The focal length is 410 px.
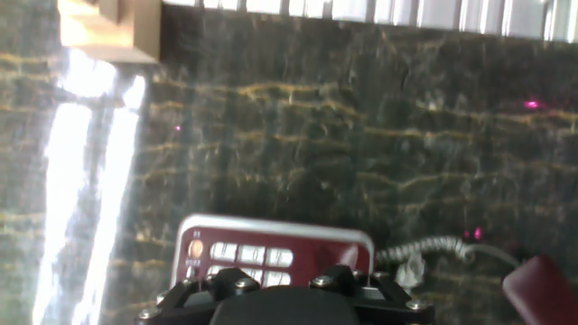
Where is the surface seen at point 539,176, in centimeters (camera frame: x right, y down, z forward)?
(22.2, 1.6, 36.8)

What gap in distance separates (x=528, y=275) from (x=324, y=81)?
0.242m

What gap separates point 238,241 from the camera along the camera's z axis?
0.333 metres

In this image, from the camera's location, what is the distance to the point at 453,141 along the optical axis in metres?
0.370

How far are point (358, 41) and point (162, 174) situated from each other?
0.218 metres

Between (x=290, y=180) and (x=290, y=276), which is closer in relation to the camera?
(x=290, y=276)

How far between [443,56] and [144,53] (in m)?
0.262

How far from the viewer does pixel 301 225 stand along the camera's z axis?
33.9cm

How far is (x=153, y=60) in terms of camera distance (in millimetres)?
367

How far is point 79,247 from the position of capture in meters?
0.380

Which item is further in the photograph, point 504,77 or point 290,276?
point 504,77

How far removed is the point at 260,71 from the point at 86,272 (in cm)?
24.6

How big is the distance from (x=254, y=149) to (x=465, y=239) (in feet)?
0.684

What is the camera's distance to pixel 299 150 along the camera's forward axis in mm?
374

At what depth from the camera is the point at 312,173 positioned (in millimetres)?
374

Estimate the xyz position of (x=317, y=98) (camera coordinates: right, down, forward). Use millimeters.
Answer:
(24, -55, 373)

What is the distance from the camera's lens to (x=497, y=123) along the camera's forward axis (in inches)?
14.50

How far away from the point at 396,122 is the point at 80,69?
0.966 ft

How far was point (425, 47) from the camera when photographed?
370 millimetres

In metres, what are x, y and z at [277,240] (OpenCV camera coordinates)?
(-0.011, 0.067, 0.333)
